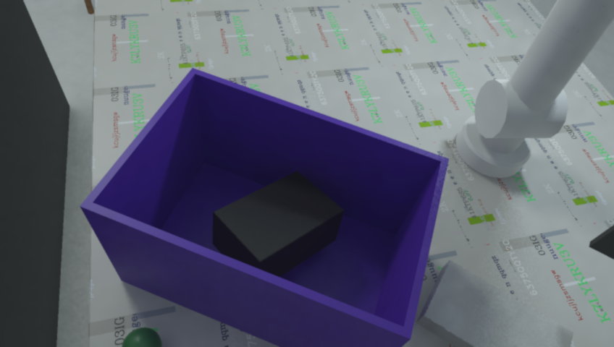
Looking at this photo, what's the depth of the box at (277, 225), in cm?

From where the picture was taken, the box at (277, 225) is about 48.2 centimetres away.

What depth would a depth sensor at the camera report for the spot at pixel (236, 241), in cm?

The spot at pixel (236, 241) has a depth from the camera of 46.5 centimetres.

How far does the spot at pixel (563, 168) lie from the point of view of this shot, in cm?

The spot at pixel (563, 168) appears at a camera distance of 71.7 centimetres.

Could you check which is nearer to the camera, the spot at pixel (519, 131) or the spot at pixel (295, 302)?

Between the spot at pixel (295, 302) and the spot at pixel (519, 131), the nearer to the camera turns out to be the spot at pixel (295, 302).

what's the real distance the box at (277, 225) to the spot at pixel (201, 35)
Report lengths in cm.

The distance of the box at (277, 225) from the spot at pixel (201, 35) is about 46.3 centimetres.

For this image, determine the depth of the spot at pixel (213, 315). Report lengths in cm.

From where the picture was taken, the spot at pixel (213, 315) is about 49.8 centimetres away.

